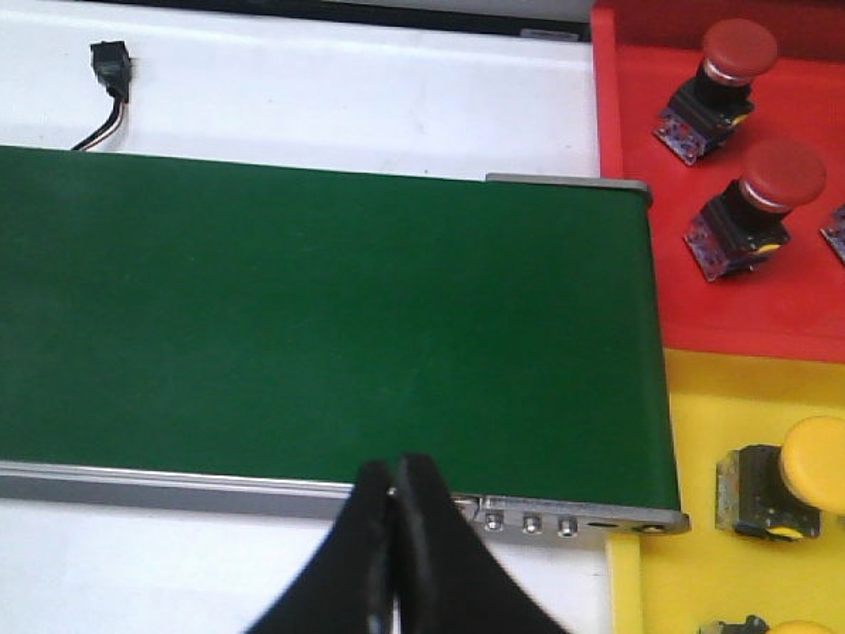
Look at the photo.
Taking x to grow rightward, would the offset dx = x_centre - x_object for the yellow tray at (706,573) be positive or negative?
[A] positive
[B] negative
B

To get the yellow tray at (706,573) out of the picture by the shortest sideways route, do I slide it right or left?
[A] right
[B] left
A

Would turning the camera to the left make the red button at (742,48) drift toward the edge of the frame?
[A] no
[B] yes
B

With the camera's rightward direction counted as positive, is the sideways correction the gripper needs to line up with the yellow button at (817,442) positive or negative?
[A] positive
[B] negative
A

